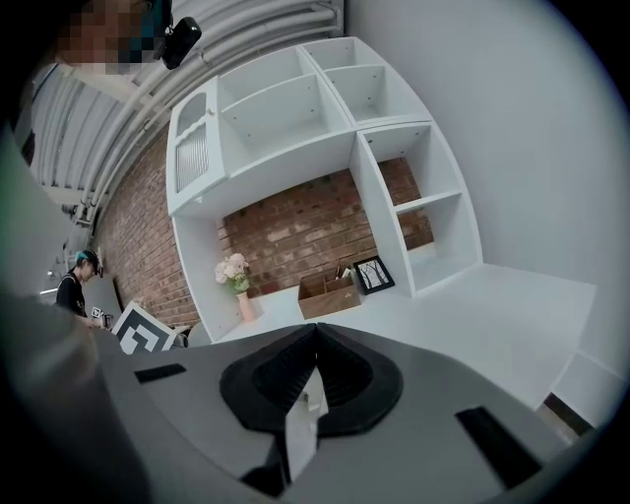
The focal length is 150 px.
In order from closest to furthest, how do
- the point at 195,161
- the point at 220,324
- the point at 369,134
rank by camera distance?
1. the point at 369,134
2. the point at 195,161
3. the point at 220,324

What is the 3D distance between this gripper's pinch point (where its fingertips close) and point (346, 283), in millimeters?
410

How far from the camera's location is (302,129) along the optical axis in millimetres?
597

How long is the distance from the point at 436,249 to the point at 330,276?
1.601 ft

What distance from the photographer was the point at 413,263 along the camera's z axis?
0.57 metres

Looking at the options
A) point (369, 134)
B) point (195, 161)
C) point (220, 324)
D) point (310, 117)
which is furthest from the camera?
point (310, 117)

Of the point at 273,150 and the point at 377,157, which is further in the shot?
the point at 273,150

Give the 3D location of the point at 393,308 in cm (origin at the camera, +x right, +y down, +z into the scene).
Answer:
(20.6, 15.7, 36.5)

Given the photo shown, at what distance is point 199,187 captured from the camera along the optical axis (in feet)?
1.27

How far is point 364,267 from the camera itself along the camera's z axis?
584 millimetres

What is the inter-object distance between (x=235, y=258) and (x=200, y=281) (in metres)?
0.17

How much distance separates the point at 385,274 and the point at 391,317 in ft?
0.75

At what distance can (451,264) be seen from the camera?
16.99 inches

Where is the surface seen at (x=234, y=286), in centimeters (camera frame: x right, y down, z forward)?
(-34.5, 15.0, 56.5)

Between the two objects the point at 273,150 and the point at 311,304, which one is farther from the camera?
the point at 273,150

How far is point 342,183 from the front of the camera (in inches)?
26.30

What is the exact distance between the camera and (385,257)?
520 mm

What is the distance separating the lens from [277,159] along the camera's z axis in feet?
1.31

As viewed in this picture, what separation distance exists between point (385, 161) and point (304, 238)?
56.2cm

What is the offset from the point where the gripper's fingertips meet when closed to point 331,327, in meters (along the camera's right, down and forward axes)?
(0.017, 0.001, -0.009)

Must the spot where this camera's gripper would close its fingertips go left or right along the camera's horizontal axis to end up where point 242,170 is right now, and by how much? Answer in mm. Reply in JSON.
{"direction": "left", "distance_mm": 220}

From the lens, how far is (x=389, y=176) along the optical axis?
2.124 ft

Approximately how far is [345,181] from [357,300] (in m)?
0.54

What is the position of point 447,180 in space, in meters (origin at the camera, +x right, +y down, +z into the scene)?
(0.435, -0.236, 0.375)

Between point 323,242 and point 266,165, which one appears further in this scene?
point 323,242

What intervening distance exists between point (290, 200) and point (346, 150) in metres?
0.35

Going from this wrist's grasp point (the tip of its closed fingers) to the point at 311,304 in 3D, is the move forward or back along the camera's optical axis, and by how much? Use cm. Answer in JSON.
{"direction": "forward", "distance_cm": 35.6}
